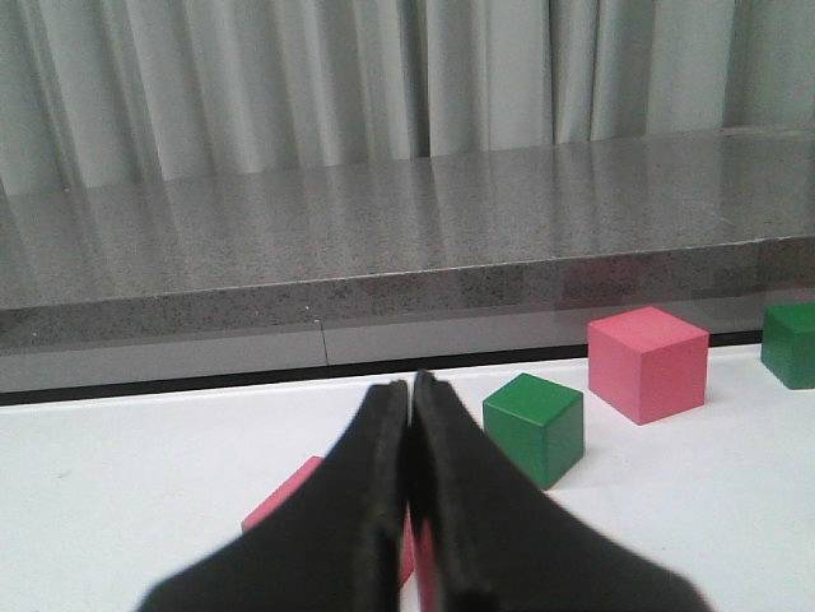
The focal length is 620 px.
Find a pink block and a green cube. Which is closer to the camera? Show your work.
Pink block: pixel (646, 353), depth ≈ 43.8 cm
Green cube: pixel (532, 415), depth ≈ 39.7 cm
Compare the depths: 39.7 < 43.8
Closer to the camera: green cube
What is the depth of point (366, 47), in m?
1.090
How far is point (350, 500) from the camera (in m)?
0.077
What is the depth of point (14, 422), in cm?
55.2
